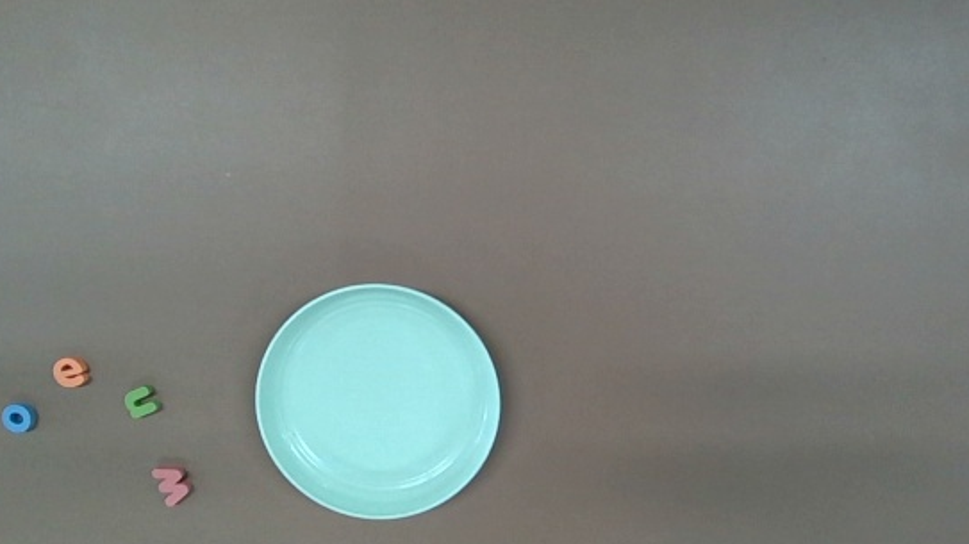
1. Set the gripper width for the mint-green plate: how wide is it? Answer in a sentence.
The real width of the mint-green plate is roughly 19.8 centimetres.
